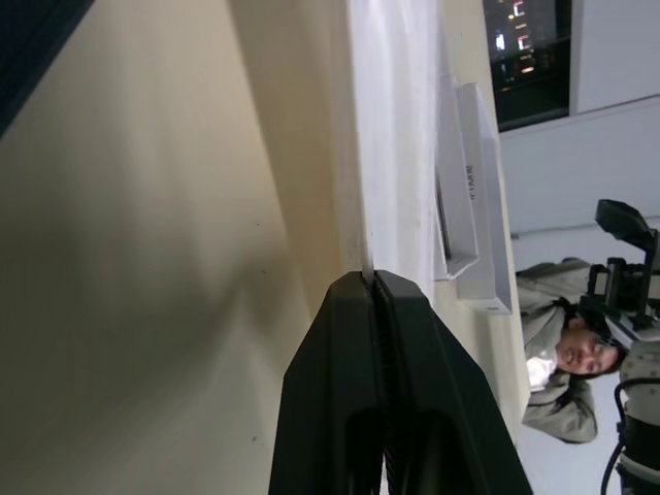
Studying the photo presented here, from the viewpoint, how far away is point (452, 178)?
31.0cm

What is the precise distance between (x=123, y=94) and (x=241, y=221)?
41mm

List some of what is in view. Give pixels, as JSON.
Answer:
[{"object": "person", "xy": [563, 372]}]

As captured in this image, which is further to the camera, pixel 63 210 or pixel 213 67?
pixel 213 67

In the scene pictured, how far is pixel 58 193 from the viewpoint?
7.2cm

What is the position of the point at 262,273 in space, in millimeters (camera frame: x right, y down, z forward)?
(-19, 7, 115)

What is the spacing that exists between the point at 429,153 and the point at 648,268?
9.90 inches

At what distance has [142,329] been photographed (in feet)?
0.271

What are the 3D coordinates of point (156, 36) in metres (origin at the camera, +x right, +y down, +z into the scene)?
(-0.040, -0.049, 0.093)

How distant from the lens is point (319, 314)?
0.077 m

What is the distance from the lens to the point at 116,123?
0.270 feet

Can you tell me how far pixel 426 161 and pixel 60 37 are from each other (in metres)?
0.116

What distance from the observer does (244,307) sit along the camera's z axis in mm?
107

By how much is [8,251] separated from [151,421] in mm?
42

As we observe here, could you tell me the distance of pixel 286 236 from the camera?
126mm

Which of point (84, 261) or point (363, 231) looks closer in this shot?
point (84, 261)

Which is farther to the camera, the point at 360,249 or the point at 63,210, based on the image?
the point at 360,249

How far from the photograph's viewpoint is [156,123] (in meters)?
0.091
